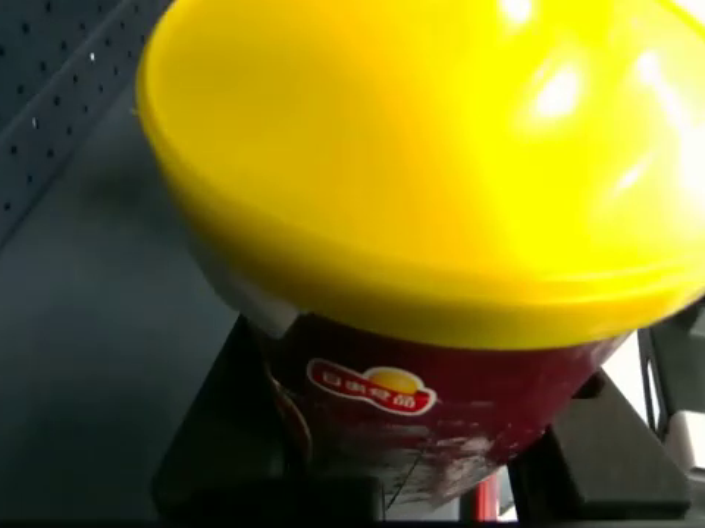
The spot at pixel x=47, y=103 appears at a camera distance of 31.7 cm.
Relative to the camera, the spot at pixel x=87, y=24 sits at a depth of 34.7 cm.
When the spot at pixel x=93, y=188 and the spot at pixel x=2, y=370 are compared by distance to the camera, the closer is the spot at pixel x=2, y=370.
In camera coordinates, the spot at pixel x=49, y=220 has a depth of 31.2 cm.
Seen from the camera, the spot at pixel x=47, y=453 lies at a depth of 22.8 cm.
The distance between the lens and the spot at pixel x=18, y=52 is 28.8 cm.
A string stretched from the spot at pixel x=47, y=453 to the spot at pixel x=93, y=188 would measure 17.8 cm.
